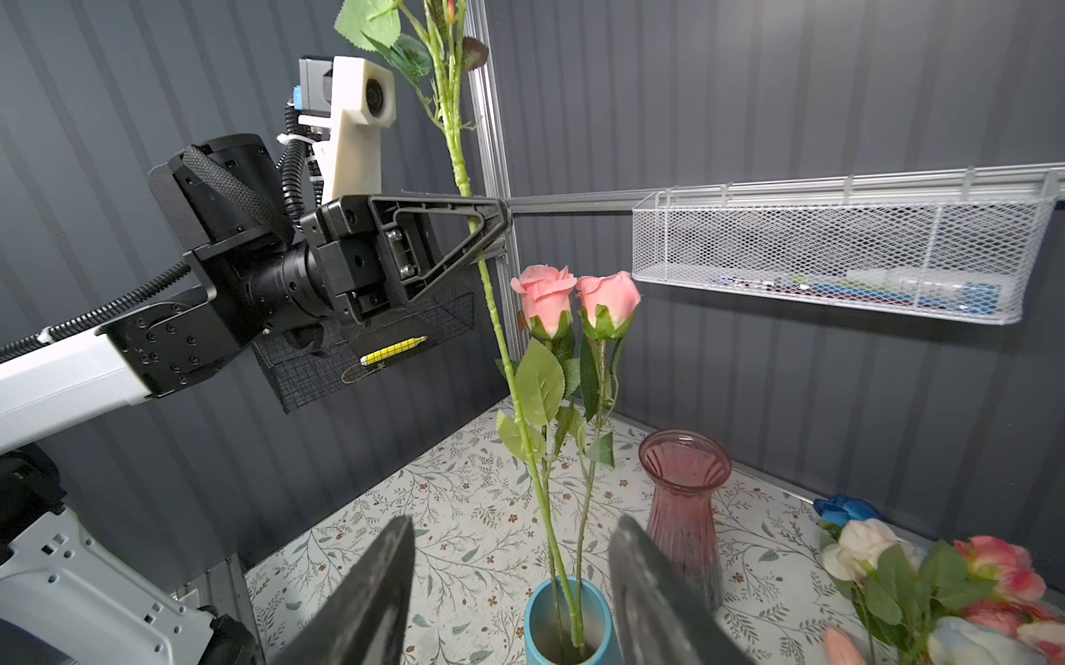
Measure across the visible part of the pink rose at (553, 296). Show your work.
Real size ≈ 4.6 cm
Edge pixels: (523, 310), (573, 288)
Apparent size = √((573 − 523)² + (310 − 288)²) = 55 px
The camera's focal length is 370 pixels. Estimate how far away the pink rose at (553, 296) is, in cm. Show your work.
Depth = focal length × real size / apparent size = 370 × 4.6 / 55 = 30.9 cm
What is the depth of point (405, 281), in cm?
22.4
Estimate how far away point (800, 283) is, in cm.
47.0
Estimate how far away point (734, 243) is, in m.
0.56
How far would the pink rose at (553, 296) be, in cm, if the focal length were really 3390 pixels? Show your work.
Depth = focal length × real size / apparent size = 3390 × 4.6 / 55 = 283.5 cm
